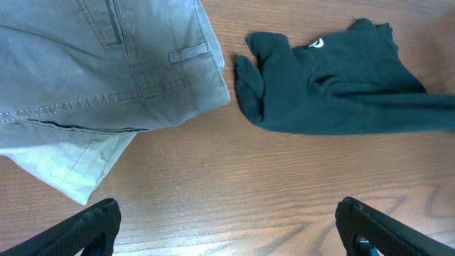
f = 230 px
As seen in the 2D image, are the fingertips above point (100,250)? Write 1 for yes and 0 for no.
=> 1
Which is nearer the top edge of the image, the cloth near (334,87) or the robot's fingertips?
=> the cloth near (334,87)
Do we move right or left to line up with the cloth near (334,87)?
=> right
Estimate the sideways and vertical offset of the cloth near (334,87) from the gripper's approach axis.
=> 17.6 centimetres right / 3.6 centimetres down
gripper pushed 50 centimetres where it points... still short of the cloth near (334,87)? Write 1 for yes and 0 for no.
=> 0
